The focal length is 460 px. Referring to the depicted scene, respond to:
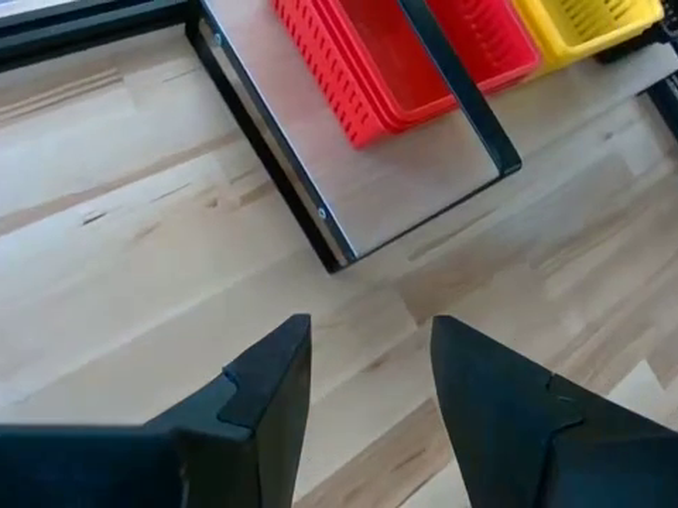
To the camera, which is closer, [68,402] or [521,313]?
[68,402]

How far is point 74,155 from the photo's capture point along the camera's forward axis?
28.2 centimetres

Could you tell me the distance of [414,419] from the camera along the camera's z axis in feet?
1.023

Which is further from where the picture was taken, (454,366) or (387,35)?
(387,35)

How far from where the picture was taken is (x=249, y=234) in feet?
1.003

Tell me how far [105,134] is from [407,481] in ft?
0.982

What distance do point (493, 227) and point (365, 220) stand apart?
14.1cm

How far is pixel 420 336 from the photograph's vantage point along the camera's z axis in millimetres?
328

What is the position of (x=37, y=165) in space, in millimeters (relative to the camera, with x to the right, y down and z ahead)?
(-182, -53, 274)

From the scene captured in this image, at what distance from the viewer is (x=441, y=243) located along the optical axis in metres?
0.352

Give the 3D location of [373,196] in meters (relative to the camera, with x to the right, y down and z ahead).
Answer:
(0.022, -0.036, 0.288)

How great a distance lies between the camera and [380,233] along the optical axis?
0.932ft

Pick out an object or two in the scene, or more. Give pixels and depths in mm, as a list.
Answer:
- nested red baskets (397, 64): 268 mm

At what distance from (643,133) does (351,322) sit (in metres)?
0.373

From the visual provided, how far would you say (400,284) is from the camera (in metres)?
0.333

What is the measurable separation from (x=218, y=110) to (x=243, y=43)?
54 mm

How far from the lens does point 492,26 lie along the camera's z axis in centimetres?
27.4

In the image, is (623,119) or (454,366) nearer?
(454,366)
